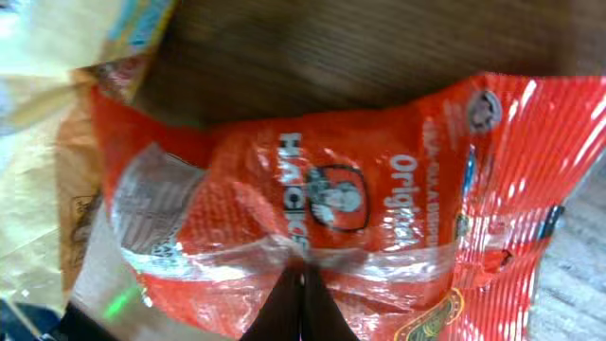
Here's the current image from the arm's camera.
<question>Next, the distance between pixel [558, 45] and pixel [78, 309].
A) 44 cm
B) 22 cm
C) 11 cm
D) 6 cm</question>
<answer>A</answer>
<question>Report the point-to-point distance between pixel [320, 60] and pixel [259, 233].
A) 6 cm
B) 10 cm</question>
<answer>A</answer>
<question>Range to pixel [259, 233]?
A) 3 cm
B) 9 cm
C) 6 cm
D) 4 cm</question>
<answer>B</answer>
<question>I want the one farther from the camera, pixel [78, 309] or pixel [320, 60].
A) pixel [78, 309]
B) pixel [320, 60]</question>
<answer>A</answer>
<question>Say the depth of pixel [547, 183].
A) 5 cm
B) 8 cm
C) 3 cm</question>
<answer>B</answer>
<question>Measure how far pixel [415, 162] and pixel [547, 183] are from each other. [cm] Roughly is fine.</question>
<answer>4 cm</answer>
<question>Is it more than 3.1 cm from the camera to pixel [480, 136]?
A) No
B) Yes</question>
<answer>B</answer>
